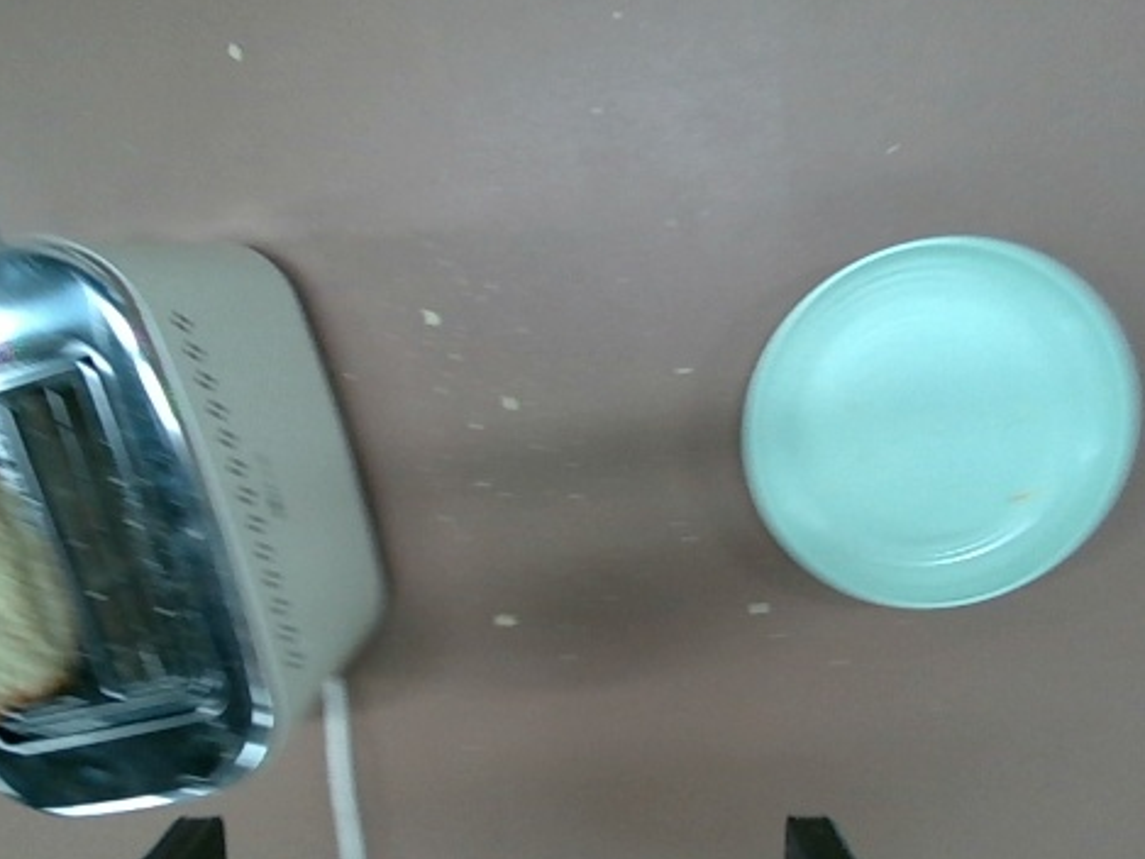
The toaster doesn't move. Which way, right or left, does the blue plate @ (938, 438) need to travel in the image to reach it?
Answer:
Left.
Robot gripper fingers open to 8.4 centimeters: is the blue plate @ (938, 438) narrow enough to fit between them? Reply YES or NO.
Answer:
NO.
